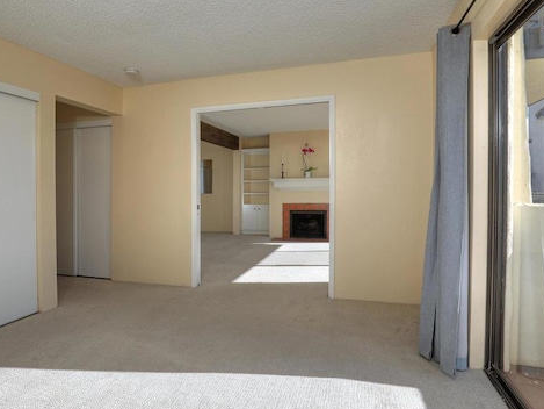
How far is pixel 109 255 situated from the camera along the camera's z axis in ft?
14.7

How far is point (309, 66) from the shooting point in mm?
3753

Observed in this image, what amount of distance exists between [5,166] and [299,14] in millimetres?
2711

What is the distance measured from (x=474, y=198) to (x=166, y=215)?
10.5 ft

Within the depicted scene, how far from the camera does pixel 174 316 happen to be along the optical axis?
3.13 metres

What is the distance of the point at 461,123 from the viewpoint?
2.24 meters

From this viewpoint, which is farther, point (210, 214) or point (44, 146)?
point (210, 214)

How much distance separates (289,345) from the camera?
2.57m

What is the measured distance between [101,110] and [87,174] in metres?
0.93

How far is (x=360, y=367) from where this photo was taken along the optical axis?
7.43ft

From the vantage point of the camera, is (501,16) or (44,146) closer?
(501,16)

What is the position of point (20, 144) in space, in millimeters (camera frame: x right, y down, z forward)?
(-2238, -531, 3041)

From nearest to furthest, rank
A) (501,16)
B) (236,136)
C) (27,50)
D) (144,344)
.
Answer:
(501,16), (144,344), (27,50), (236,136)

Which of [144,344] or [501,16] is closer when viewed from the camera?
[501,16]

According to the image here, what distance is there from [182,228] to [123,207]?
33.3 inches

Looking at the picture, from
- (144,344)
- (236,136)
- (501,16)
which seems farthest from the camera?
(236,136)

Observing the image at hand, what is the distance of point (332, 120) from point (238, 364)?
2.54 metres

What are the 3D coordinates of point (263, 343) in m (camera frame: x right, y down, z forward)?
(-0.07, 1.00, 2.60)

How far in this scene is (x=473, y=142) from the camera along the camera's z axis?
224 cm

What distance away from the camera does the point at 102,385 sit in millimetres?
1983

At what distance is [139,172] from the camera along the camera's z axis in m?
4.29

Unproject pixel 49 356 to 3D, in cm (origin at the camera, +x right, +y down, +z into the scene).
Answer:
(-149, 101, 232)

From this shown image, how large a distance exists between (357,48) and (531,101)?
5.91ft
